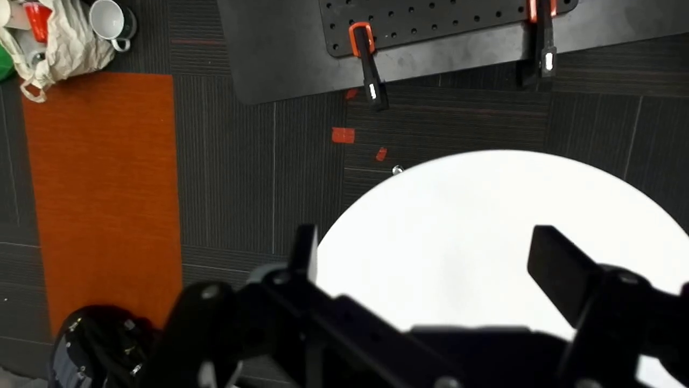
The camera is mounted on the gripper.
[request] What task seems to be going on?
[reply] Unclear; the gripper is over a bare table
[request] How far away does the white tabletop seen at (474, 215) sit from the point where this was shot, in m?
[reply] 0.55 m
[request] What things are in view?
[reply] Round white table, clamps, perforated black plate, orange mat, mug, cloth bag, backpack, gripper
[request] Is point (74, 249) more remote from the camera than point (118, 43)? (Y/N)
[reply] Y
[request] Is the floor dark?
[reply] Yes, it is dark
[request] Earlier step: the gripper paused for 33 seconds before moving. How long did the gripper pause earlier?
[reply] The gripper paused for 33 seconds.
